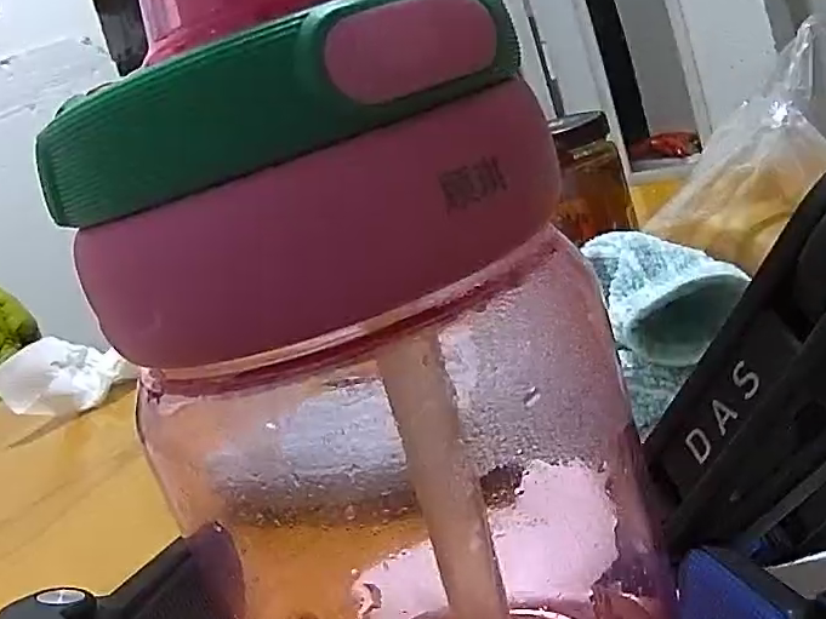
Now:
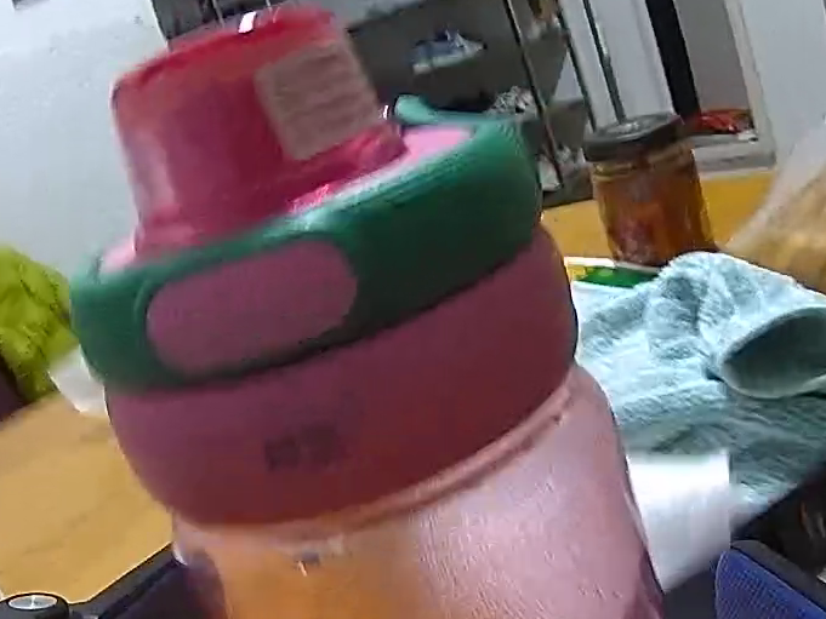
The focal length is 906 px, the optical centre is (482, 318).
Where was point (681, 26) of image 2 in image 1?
[628, 49]
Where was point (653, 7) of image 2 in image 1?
[600, 31]
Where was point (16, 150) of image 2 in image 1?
out of view
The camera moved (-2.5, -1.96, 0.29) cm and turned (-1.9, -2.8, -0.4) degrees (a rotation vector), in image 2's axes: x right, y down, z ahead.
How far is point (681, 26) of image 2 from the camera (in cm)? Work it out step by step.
Match in image 1: (628, 49)
Lens distortion: too large to triangulate
Estimated depth ≈ 297.8 cm
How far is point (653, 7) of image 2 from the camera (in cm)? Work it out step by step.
Match in image 1: (600, 31)
Lens distortion: too large to triangulate
Estimated depth ≈ 293.0 cm
